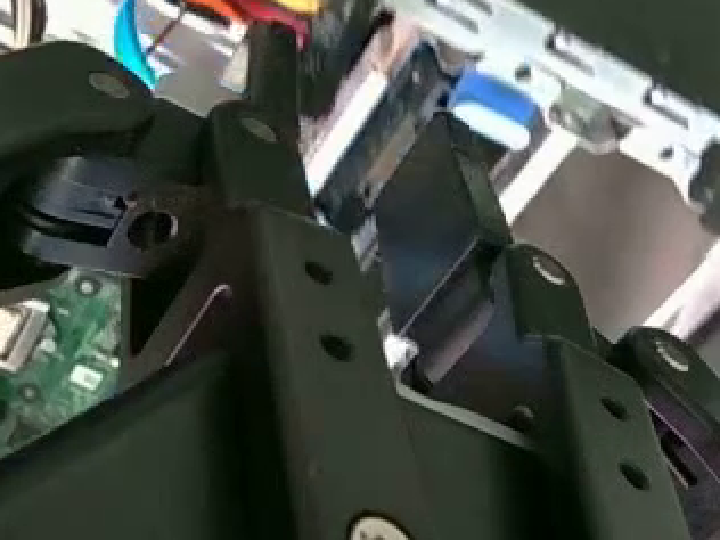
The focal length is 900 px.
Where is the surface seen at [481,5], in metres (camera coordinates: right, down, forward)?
(0.021, -0.046, 0.156)

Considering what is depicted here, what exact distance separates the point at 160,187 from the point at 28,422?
369 mm

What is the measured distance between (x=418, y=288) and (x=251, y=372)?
5.6 centimetres

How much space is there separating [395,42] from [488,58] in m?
0.026

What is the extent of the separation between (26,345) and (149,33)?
15.7cm

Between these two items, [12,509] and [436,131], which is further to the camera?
[436,131]

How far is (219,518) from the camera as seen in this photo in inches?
2.81

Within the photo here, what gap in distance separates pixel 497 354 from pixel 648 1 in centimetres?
7.4

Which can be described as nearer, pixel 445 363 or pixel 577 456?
pixel 577 456

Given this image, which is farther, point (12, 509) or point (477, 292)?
point (477, 292)

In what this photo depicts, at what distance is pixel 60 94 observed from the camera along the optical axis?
0.328ft

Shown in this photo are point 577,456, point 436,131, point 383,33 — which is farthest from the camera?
point 383,33

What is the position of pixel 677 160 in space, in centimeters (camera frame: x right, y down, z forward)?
(6.4, -2.3, 18.7)

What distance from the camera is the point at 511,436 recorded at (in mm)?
98

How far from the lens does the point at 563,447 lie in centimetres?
9.2

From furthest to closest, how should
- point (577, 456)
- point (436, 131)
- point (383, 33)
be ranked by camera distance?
point (383, 33) → point (436, 131) → point (577, 456)

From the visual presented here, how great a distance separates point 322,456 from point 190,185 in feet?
0.153

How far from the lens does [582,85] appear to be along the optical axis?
166 mm

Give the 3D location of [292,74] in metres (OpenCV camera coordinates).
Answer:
(-0.010, -0.030, 0.135)

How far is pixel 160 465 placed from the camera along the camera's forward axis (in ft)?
0.238

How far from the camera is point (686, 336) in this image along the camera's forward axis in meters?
0.202

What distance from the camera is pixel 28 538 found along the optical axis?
62 millimetres

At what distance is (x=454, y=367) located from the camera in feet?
0.402
